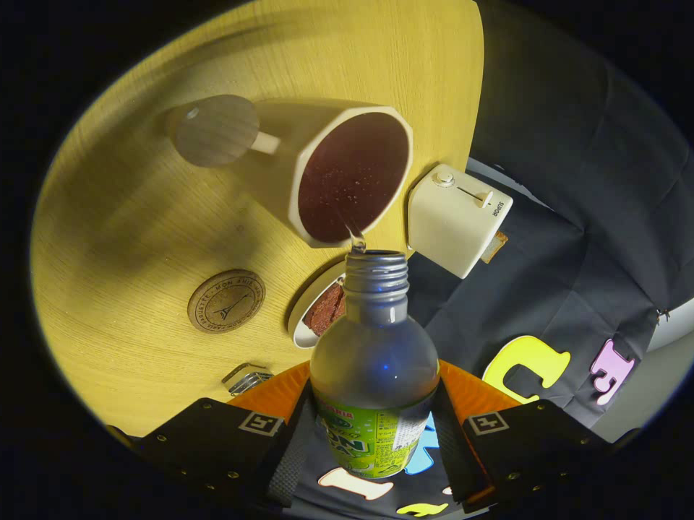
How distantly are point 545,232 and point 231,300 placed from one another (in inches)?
39.98

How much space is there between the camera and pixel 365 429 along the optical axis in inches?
3.28

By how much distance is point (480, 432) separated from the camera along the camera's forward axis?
4.9 centimetres

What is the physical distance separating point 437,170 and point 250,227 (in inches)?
13.06

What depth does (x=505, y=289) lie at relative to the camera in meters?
0.644

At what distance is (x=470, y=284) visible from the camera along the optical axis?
0.678 meters

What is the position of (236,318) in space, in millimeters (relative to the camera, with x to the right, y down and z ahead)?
(-117, 68, 223)

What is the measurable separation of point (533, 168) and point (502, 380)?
88.1 centimetres

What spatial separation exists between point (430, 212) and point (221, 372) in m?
0.418

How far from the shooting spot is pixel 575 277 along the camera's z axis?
585mm

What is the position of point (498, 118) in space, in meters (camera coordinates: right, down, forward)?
(0.502, -0.587, 0.557)

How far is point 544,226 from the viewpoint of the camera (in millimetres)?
691

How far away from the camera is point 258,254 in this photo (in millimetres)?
210

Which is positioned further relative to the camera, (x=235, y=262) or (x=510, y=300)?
(x=510, y=300)

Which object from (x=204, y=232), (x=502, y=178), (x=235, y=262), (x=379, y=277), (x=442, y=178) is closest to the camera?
(x=379, y=277)

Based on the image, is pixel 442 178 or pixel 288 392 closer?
pixel 288 392

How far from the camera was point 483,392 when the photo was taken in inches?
3.18
